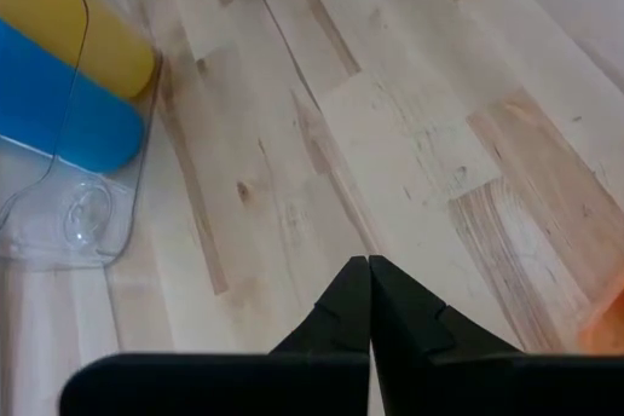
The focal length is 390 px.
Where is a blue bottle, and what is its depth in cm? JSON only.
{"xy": [13, 91], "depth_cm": 26.2}
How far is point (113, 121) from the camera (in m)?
0.330
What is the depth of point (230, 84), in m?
0.350
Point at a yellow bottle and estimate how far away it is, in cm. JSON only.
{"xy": [38, 5], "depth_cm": 28.2}
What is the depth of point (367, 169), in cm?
28.2
